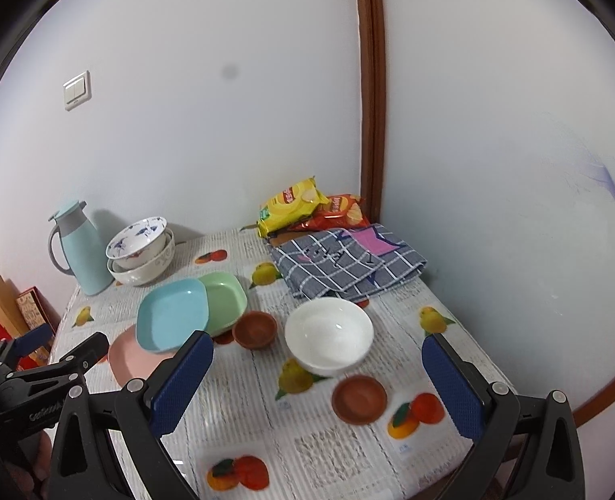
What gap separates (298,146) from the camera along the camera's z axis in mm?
653

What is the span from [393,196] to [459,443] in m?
0.654

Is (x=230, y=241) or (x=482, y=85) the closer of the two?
(x=482, y=85)

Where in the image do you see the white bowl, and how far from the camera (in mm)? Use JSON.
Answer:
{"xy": [328, 337], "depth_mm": 370}

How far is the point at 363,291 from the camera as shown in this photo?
0.437m

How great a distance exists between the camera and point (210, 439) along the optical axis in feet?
0.788

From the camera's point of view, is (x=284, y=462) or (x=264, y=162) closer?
(x=284, y=462)

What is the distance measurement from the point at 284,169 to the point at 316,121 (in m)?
0.166

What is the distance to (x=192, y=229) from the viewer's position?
66.3cm

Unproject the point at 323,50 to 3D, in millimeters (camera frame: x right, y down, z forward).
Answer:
(37, -555, 518)

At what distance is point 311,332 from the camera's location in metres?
0.364

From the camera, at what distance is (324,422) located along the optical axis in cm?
26.4

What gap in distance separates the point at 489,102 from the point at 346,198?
0.420 meters

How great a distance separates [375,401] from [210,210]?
0.613 m

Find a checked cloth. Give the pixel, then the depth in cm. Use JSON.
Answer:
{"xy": [344, 262], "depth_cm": 49.3}

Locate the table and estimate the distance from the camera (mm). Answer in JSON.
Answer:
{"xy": [344, 468], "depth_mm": 209}

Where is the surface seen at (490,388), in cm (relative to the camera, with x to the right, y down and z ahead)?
(6.2, 4.6, 5.7)

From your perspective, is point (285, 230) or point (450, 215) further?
point (285, 230)

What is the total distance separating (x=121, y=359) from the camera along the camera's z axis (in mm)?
322

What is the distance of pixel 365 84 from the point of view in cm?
58.2
